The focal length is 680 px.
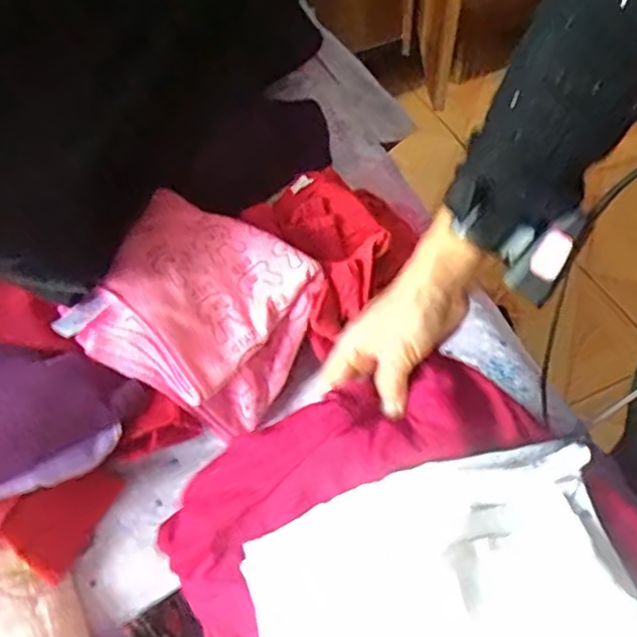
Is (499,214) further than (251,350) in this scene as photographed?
No

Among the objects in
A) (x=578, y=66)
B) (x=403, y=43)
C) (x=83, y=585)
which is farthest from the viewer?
(x=403, y=43)

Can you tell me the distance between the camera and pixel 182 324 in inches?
22.03

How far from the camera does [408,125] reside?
1.128 metres

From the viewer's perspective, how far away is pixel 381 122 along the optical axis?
43.26 inches

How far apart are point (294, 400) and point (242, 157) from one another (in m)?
0.318

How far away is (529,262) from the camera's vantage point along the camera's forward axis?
47.0cm

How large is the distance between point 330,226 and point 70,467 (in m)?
0.330

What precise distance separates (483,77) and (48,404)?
1678 mm

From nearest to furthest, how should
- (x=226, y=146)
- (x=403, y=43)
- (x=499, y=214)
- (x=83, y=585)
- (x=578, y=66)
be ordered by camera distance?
(x=578, y=66) → (x=499, y=214) → (x=83, y=585) → (x=226, y=146) → (x=403, y=43)

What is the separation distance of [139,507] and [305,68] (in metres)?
0.633

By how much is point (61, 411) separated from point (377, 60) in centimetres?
149.3

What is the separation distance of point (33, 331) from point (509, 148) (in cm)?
39.5

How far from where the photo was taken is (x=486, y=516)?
0.465 metres

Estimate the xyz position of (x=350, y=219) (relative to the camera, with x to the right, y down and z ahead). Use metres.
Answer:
(0.033, -0.101, 0.697)

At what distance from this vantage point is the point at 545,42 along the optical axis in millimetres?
410

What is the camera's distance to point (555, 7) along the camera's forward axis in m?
0.401

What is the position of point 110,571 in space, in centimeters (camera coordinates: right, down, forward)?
(-16.5, 20.0, 54.1)

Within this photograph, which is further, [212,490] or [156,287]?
[156,287]

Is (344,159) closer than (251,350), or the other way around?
(251,350)

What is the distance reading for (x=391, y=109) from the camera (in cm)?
110.8

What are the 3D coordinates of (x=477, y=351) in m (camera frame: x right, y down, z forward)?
(0.158, 0.033, 0.680)

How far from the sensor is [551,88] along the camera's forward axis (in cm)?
40.9
